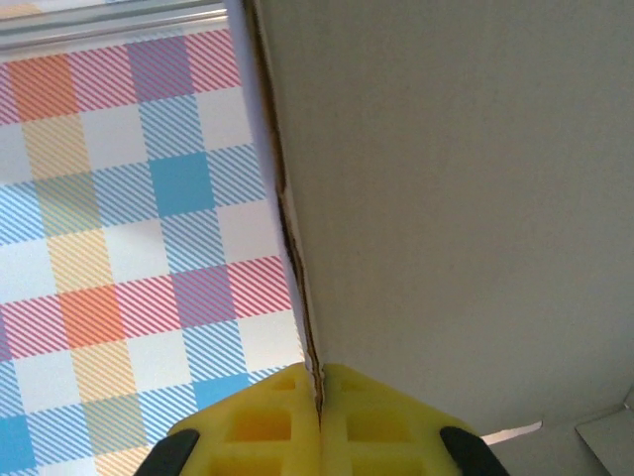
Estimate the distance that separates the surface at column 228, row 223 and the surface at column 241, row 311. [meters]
From the surface at column 228, row 223 to the surface at column 241, row 311 it is 0.138 m.
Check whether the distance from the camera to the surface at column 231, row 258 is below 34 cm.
No.
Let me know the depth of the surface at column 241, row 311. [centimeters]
The surface at column 241, row 311 is at a depth of 60.6 cm.
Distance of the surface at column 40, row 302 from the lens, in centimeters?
From the lens, the surface at column 40, row 302 is about 59.2 cm away.
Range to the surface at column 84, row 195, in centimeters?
The camera is separated from the surface at column 84, row 195 by 58.6 cm.
